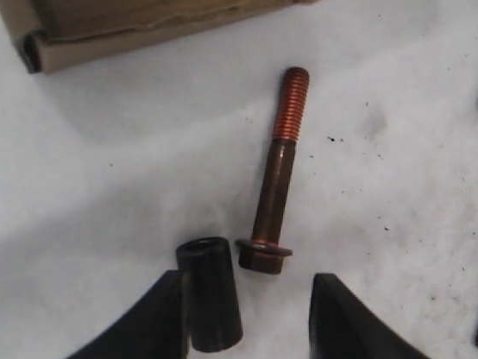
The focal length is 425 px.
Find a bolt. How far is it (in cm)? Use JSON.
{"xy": [273, 177], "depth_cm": 14.8}
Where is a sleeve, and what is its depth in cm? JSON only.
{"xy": [210, 294], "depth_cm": 13.4}
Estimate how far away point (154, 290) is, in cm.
10.1
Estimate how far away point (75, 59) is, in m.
0.12
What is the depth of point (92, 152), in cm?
13.1
